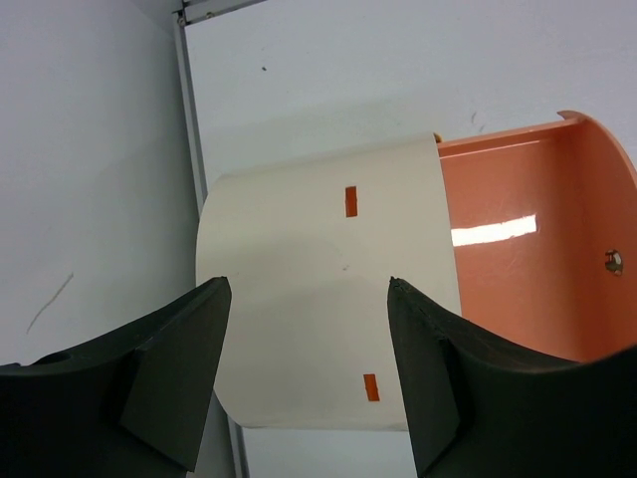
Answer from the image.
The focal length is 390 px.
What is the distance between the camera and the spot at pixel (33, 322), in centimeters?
35.9 cm
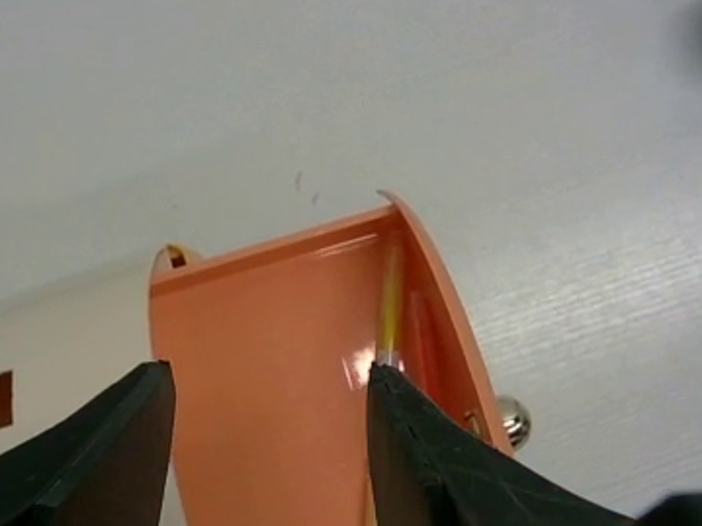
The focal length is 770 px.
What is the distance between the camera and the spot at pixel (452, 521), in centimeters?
7.5 cm
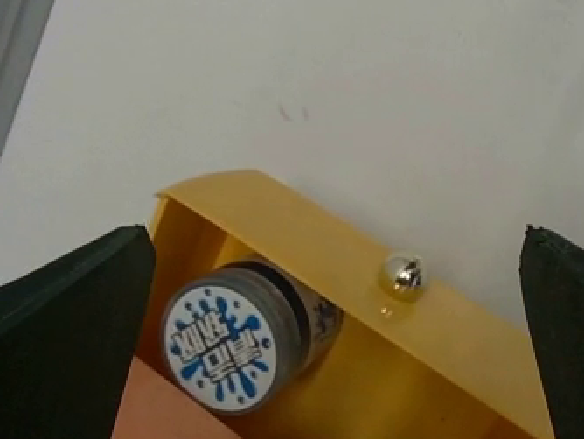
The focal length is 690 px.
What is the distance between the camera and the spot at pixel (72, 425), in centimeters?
11.9 cm
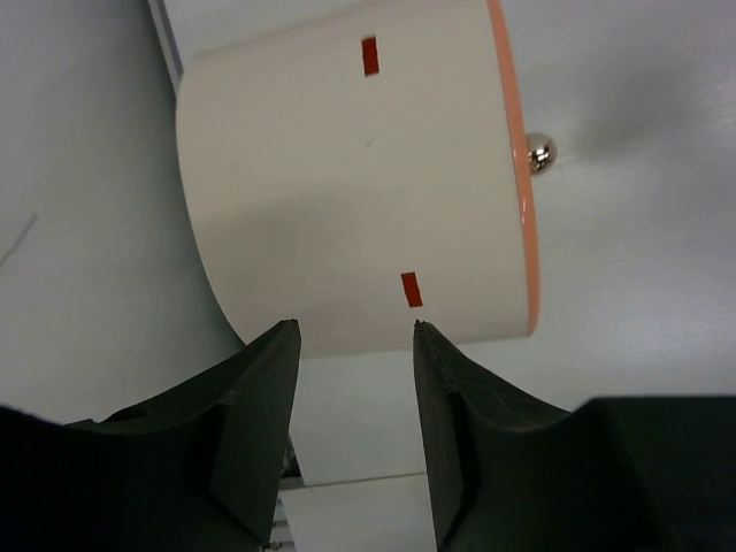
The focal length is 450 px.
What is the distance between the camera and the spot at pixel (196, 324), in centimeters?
54.5 cm
